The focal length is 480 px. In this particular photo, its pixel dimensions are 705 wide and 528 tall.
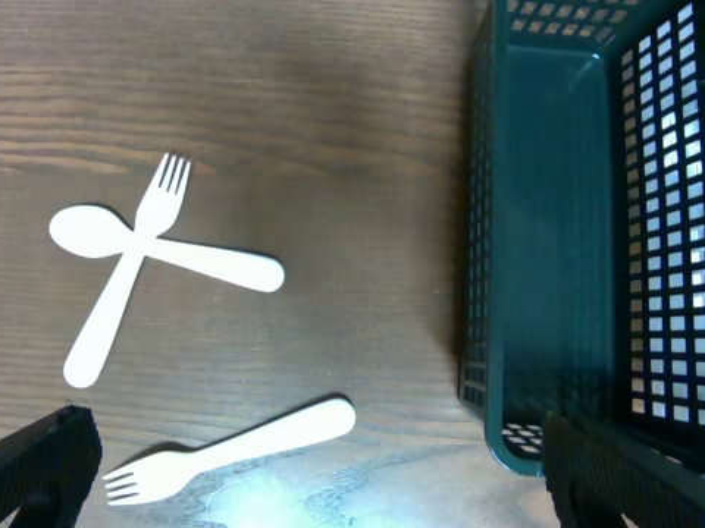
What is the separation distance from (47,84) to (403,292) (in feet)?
0.953

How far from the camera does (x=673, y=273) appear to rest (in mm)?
289

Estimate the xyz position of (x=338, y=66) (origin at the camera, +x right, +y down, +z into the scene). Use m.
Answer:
(-0.011, -0.143, 0.347)

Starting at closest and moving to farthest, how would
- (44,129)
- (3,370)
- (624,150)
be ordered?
(3,370) < (44,129) < (624,150)

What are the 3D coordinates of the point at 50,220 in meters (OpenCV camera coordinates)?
(-0.204, -0.029, 0.304)

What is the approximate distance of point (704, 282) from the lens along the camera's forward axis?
26.9 centimetres

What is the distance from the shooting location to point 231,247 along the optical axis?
315 millimetres

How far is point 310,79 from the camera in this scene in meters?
0.342

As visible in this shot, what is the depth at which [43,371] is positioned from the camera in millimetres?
287

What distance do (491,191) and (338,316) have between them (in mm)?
124

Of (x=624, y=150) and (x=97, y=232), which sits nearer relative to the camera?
(x=97, y=232)

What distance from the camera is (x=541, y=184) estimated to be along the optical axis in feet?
1.133

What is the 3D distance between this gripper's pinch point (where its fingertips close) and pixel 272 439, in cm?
21.8

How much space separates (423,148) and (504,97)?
0.087 m

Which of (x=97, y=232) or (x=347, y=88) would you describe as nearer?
(x=97, y=232)

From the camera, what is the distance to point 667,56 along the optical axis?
12.25 inches

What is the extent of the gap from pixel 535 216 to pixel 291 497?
24.7cm

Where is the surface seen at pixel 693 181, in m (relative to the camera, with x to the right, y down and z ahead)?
(0.190, -0.046, 0.281)

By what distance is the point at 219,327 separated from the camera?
0.305 m

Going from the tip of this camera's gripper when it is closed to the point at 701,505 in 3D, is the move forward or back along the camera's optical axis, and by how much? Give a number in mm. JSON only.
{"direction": "back", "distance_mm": 33}

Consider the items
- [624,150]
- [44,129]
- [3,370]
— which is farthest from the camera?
[624,150]

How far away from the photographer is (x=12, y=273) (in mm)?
295

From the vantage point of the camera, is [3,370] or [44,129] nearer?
[3,370]

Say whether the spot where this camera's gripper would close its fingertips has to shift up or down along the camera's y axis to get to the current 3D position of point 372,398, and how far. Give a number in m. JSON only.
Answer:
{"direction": "down", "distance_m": 0.052}

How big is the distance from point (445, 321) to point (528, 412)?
78 mm

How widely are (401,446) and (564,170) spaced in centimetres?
22.1

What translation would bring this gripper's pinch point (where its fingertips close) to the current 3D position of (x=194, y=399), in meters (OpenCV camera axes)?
(-0.092, 0.052, 0.200)
